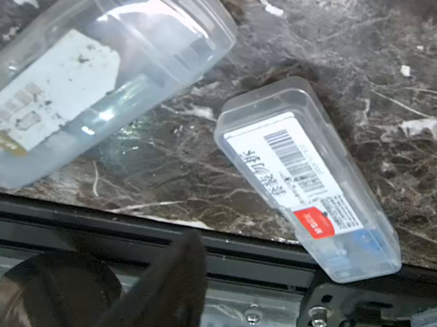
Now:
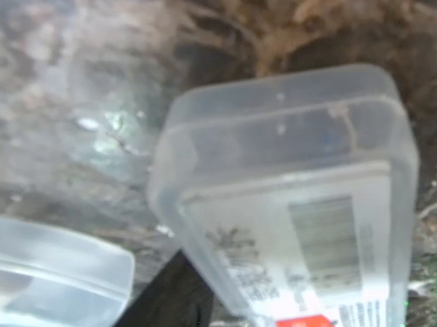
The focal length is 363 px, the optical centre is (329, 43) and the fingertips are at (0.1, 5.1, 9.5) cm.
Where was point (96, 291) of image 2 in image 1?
[210, 45]
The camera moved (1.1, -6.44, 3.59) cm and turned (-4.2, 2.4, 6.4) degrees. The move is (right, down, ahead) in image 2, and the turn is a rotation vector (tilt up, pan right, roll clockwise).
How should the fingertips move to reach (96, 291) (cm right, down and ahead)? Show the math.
Same point in image 1: (210, 45)
Lens distortion: small
Corrected for the turn = (210, 45) rotated by (4.2, -2.4, -6.4) degrees = (192, 33)
Disparity in y = 33 - 291 = -258 px
Pixels from centre = 33 - 43 = -10 px
Depth = (focal length * move down - pixels from centre * move ahead) / disparity = (363 * (-6.44) - (-10) * 3.59) / (-258) = (-2337.72 - (-35.9)) / (-258) = -2301.82 / (-258) = 8.9 cm
Right of the camera ≈ -5.7 cm
Down from the camera ≈ 5.7 cm
Offset = (right, down, depth) - fingertips = (-5.7, 5.7, 8.9) - (0.1, 5.1, 9.5) = (-5.8, 0.6, -0.6) cm
Would closing now pinch that exact spot? no
